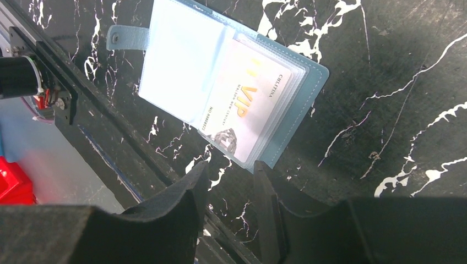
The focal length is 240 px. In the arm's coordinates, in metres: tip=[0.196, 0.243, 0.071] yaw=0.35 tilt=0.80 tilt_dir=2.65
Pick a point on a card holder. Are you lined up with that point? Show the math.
Card holder: at (224, 78)
Spot straight below the gripper: (266, 142)
Offset right in the image ≈ -0.037 m
Offset up in the image ≈ 0.048 m
Image right, in the arm's axes = (cos(yaw), sin(yaw)) = (cos(0.35), sin(0.35)) = (0.939, 0.343)
Image up, in the arm's axes = (-sin(yaw), cos(yaw)) = (-0.343, 0.939)
Move = offset right × image right + offset up × image up = -0.037 × (0.939, 0.343) + 0.048 × (-0.343, 0.939) = (-0.051, 0.032) m
Goal = tip + move = (0.196, 0.243) + (-0.051, 0.032) = (0.145, 0.275) m
Distance to move = √((-0.051)² + 0.032²) = 0.060 m
Lined up (within 0.02 m)? 0.060 ≥ 0.02, so no
